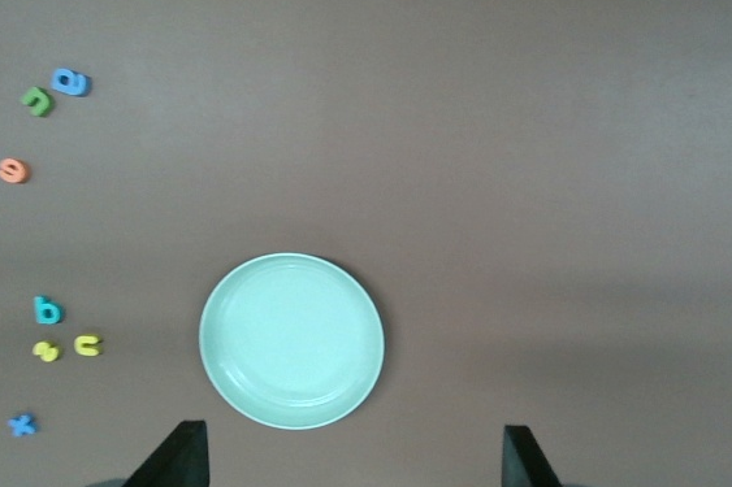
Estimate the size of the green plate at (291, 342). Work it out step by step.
Physical size ≈ 20.0 cm
Edges: (199, 341), (384, 341)
Apparent size = 384 − 199 = 185 px
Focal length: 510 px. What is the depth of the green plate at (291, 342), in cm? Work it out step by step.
Distance = focal length × physical size / apparent size = 510 × 20.0 / 185 = 55.1 cm
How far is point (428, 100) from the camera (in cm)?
51.8
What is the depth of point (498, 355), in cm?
56.1
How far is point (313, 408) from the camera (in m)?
0.57
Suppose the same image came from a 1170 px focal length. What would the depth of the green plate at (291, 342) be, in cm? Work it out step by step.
Distance = focal length × physical size / apparent size = 1170 × 20.0 / 185 = 126.5 cm
